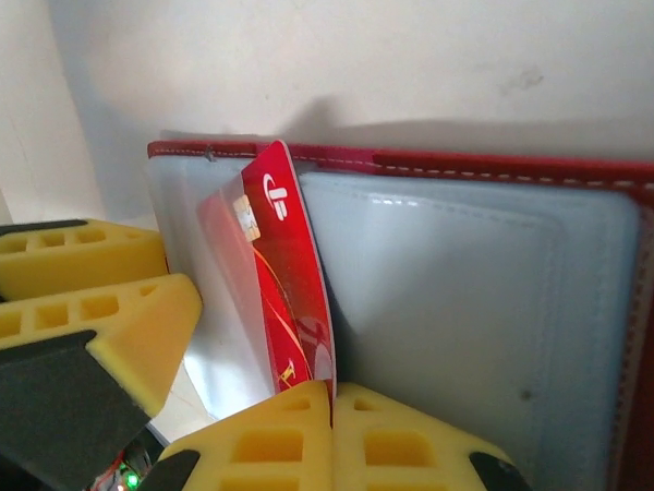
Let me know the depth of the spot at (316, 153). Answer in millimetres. 95 millimetres
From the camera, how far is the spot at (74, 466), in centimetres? 11.9 centimetres
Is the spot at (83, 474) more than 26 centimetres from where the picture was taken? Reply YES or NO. NO
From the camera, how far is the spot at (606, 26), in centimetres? 5.3 centimetres
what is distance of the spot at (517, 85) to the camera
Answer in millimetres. 62 millimetres
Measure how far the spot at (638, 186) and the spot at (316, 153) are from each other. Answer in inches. 2.3 inches
